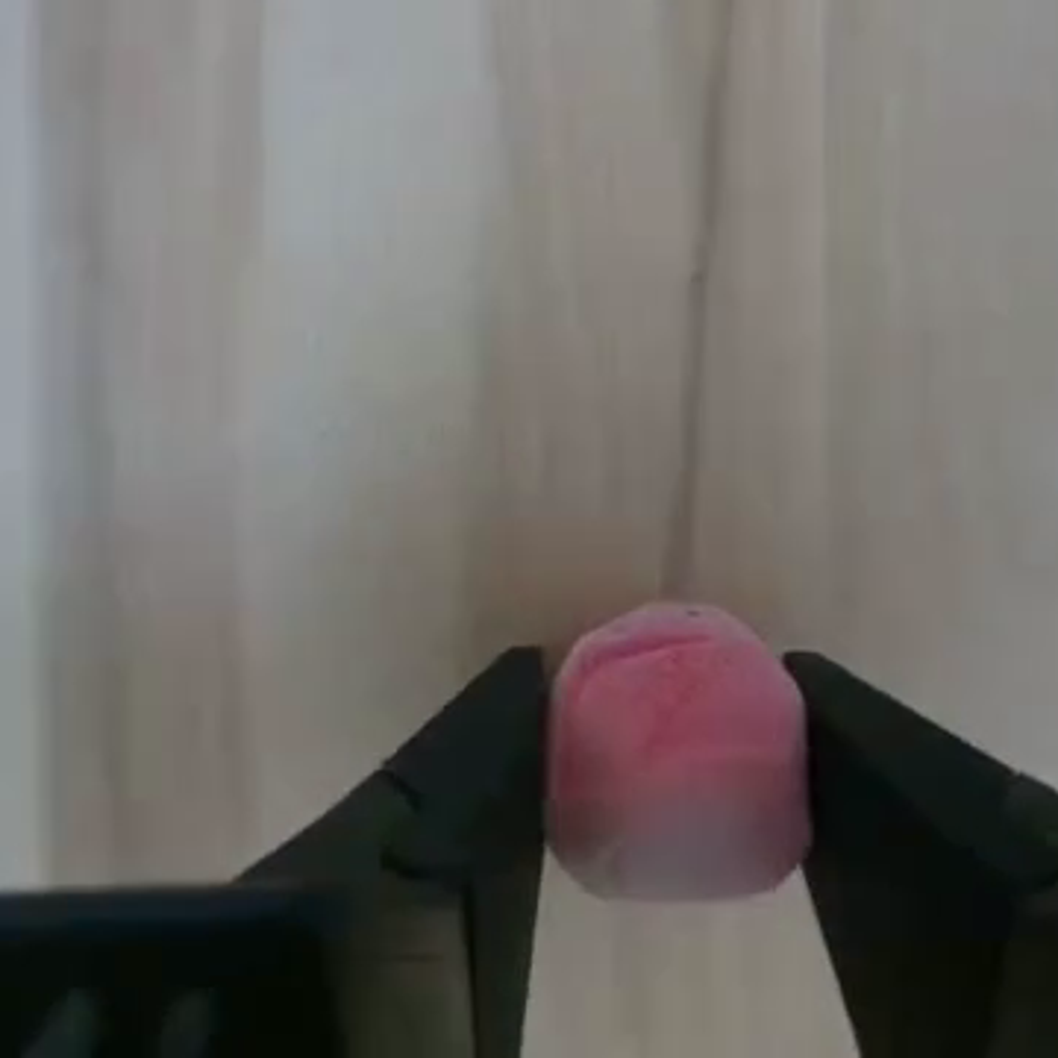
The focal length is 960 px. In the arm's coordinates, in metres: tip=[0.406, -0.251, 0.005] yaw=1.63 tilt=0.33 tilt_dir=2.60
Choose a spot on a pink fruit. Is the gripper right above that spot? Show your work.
Pink fruit: pixel (680, 721)
Going straight down, the gripper lands at: (680, 703)
Offset right in the image ~ -0.006 m
Offset up in the image ~ 0.003 m
Image right, in the arm's axes = (cos(yaw), sin(yaw)) = (cos(1.63), sin(1.63)) = (-0.059, 0.998)
Image up, in the arm's axes = (-sin(yaw), cos(yaw)) = (-0.998, -0.059)
Move = offset right * image right + offset up * image up = -0.006 * (-0.059, 0.998) + 0.003 * (-0.998, -0.059) = (-0.003, -0.006) m
New position = tip + move = (0.406, -0.251) + (-0.003, -0.006) = (0.403, -0.257) m
Length of the move = sqrt((-0.003)**2 + (-0.006)**2) = 0.007 m
Lined up (within 0.02 m)? 0.007 < 0.02, so yes
